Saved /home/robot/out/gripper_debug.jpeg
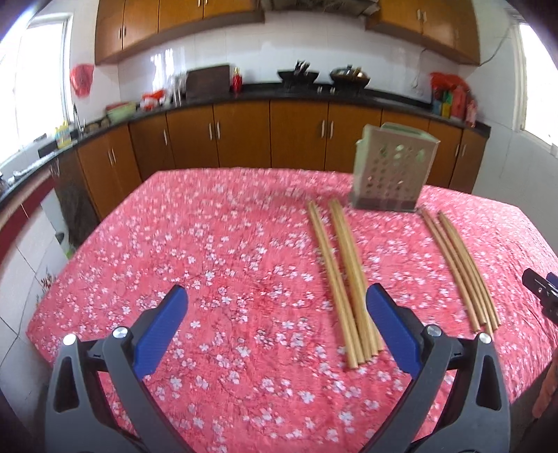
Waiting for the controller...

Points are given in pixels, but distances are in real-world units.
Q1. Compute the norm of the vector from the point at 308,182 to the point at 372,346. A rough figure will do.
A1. 13 inches

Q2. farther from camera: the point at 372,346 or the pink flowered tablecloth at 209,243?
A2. The pink flowered tablecloth at 209,243

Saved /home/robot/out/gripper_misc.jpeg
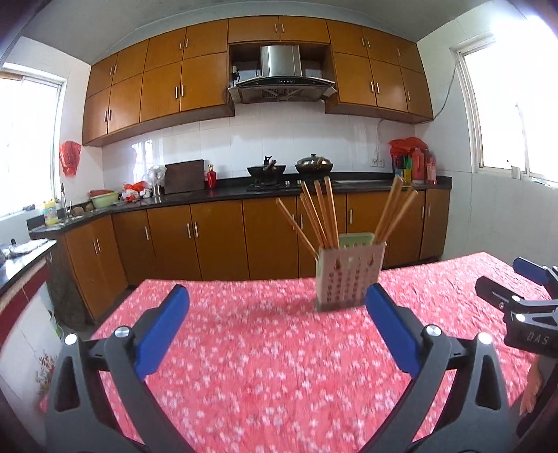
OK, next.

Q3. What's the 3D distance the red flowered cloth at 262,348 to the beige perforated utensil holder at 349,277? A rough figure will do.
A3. 8 inches

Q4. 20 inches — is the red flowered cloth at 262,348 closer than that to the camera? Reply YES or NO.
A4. YES

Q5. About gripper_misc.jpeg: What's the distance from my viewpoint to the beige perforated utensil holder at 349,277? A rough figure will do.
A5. 16 inches

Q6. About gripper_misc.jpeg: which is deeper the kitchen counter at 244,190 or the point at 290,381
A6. The kitchen counter at 244,190

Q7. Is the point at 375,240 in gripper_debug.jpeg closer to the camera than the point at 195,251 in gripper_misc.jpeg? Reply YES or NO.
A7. YES

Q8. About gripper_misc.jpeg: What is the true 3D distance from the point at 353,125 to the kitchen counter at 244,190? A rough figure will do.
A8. 53 inches

